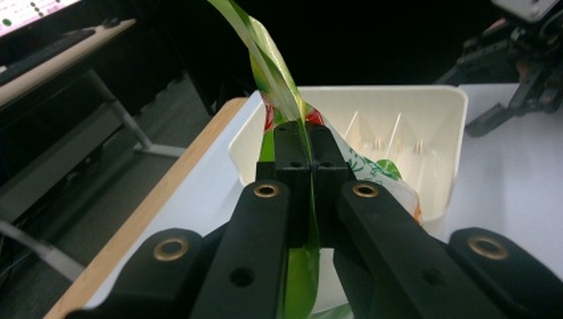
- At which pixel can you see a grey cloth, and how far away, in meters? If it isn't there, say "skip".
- skip
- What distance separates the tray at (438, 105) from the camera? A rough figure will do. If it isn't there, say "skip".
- 0.3 m
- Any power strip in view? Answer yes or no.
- no
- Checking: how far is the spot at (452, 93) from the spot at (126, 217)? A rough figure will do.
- 1.7 m
